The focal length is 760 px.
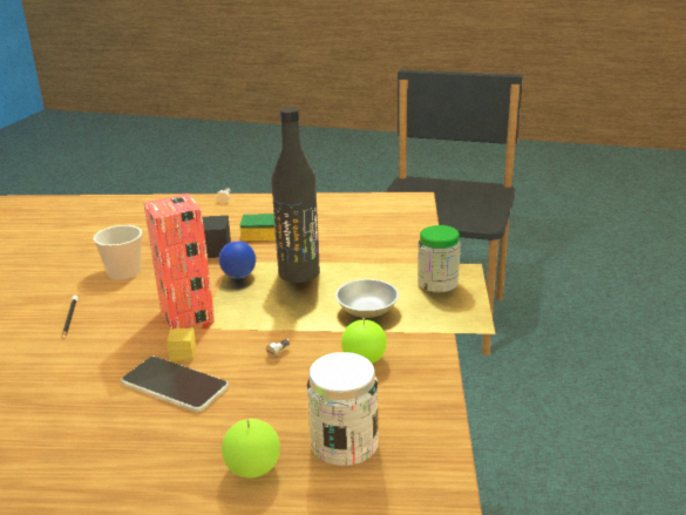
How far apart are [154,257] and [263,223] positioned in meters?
0.328

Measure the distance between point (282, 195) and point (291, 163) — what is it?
5.6 centimetres

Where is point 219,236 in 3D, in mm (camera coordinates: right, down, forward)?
(-230, -40, 1425)

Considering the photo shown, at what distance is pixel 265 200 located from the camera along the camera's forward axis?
1692 mm

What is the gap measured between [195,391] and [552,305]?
2.054m

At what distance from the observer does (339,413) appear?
2.918 feet

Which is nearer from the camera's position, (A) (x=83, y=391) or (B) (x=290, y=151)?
(A) (x=83, y=391)

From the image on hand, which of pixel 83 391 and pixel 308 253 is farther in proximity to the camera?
pixel 308 253

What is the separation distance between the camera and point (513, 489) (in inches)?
79.81

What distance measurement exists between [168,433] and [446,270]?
53.3cm

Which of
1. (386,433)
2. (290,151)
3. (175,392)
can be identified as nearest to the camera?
(386,433)

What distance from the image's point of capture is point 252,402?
1.047 meters

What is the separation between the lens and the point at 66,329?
3.989 ft

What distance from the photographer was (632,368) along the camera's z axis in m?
2.494

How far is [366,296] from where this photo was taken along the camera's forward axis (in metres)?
1.285

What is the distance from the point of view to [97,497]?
2.933ft

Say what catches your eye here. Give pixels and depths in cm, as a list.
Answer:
- sponge [257, 226]: 149.0 cm
- bottle [294, 205]: 128.2 cm
- jar [343, 408]: 88.6 cm
- bowl [367, 297]: 128.4 cm

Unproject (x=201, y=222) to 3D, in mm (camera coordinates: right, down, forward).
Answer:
(-216, -54, 1160)
